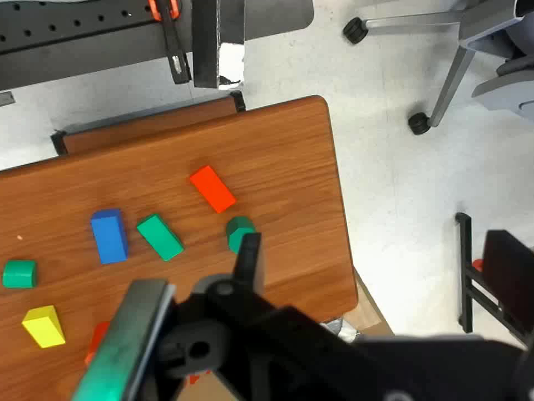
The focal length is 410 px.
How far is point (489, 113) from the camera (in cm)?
140.8
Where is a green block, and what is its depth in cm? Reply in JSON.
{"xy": [156, 233], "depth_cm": 51.0}
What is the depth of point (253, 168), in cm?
53.5
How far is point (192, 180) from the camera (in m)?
0.505
